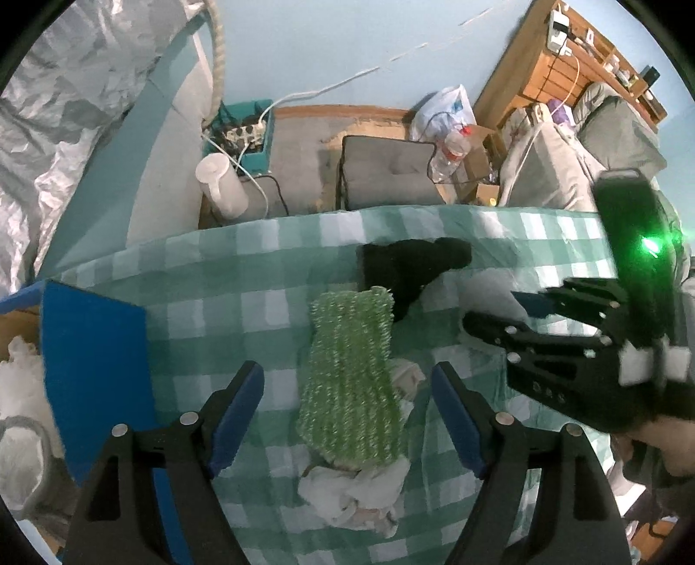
* **point (370, 268) observed depth:** 162 millimeters.
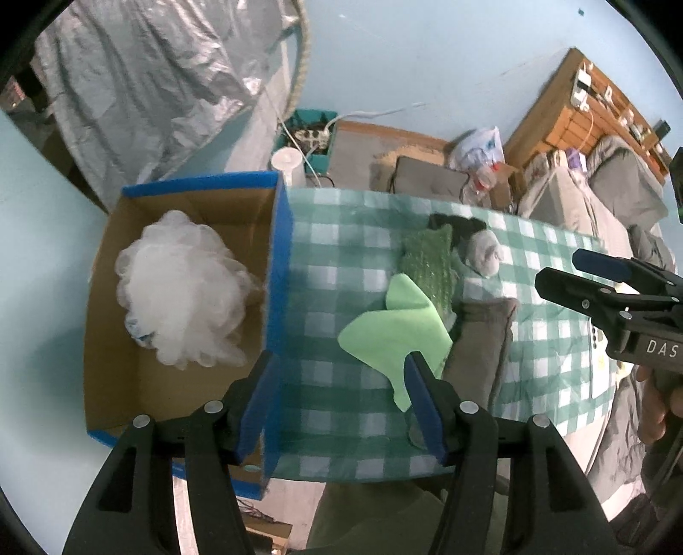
* **point (258, 122) observed depth:** 822 millimeters.
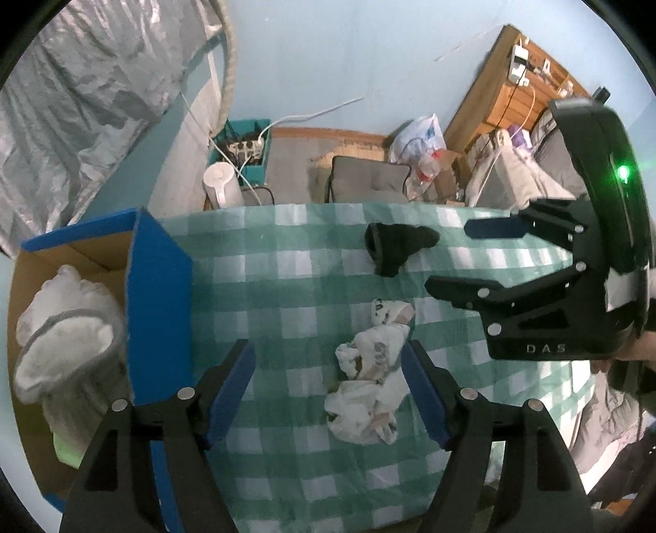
* **point (462, 171) observed depth:** 1017 millimeters.
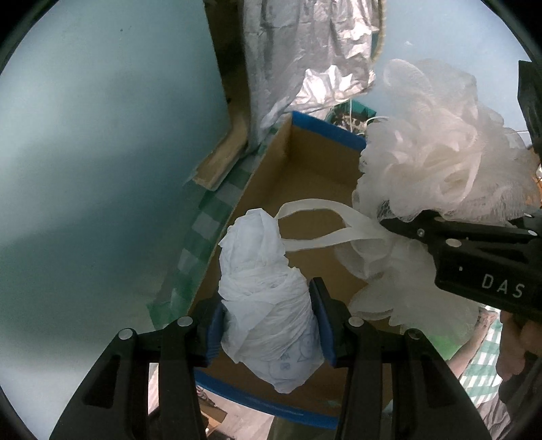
* **point (303, 323) observed depth:** 84 millimeters.
